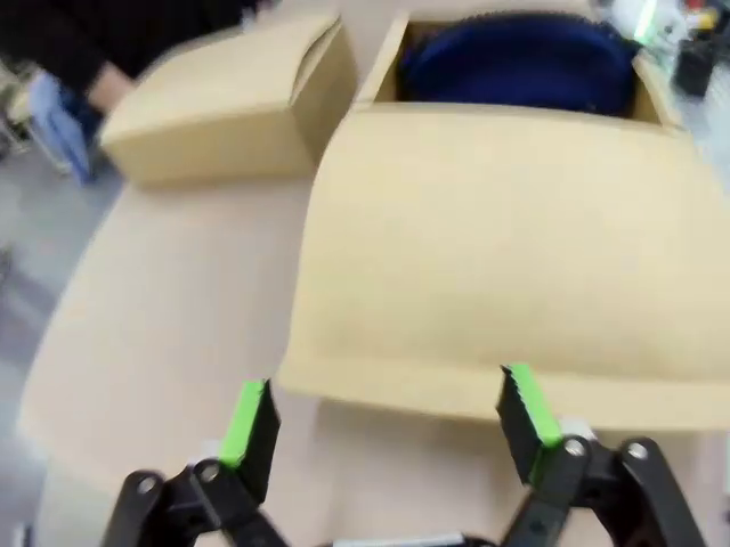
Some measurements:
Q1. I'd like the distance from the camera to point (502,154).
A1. 23 centimeters

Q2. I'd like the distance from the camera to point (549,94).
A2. 33 centimeters

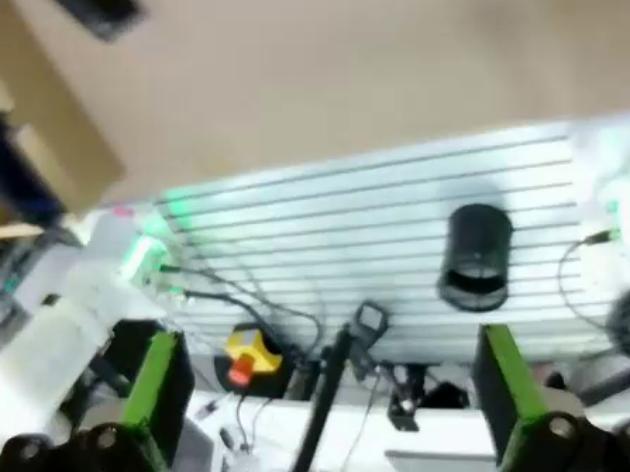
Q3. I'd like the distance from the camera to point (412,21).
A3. 31 centimeters

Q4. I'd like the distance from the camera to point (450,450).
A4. 82 centimeters

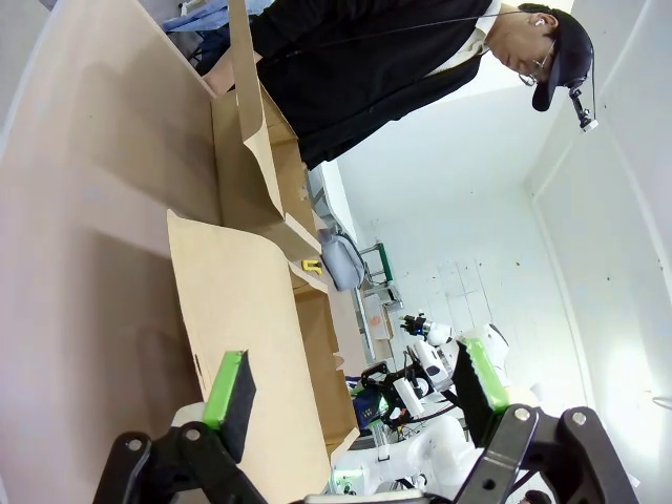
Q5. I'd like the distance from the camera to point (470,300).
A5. 378 centimeters

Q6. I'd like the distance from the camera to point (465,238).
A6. 394 centimeters

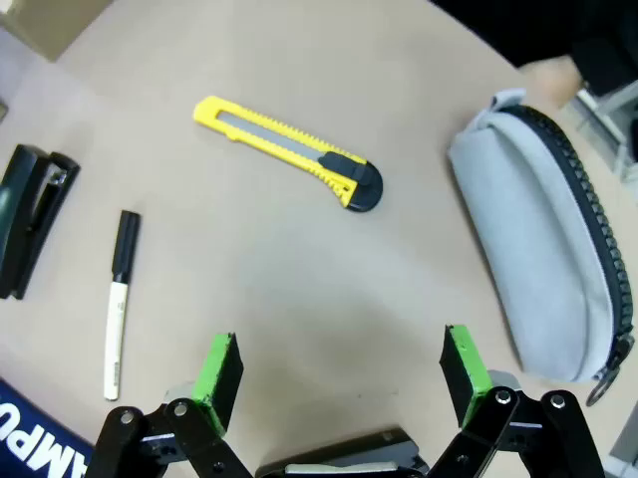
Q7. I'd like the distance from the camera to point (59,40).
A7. 22 centimeters

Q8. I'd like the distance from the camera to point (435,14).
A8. 28 centimeters

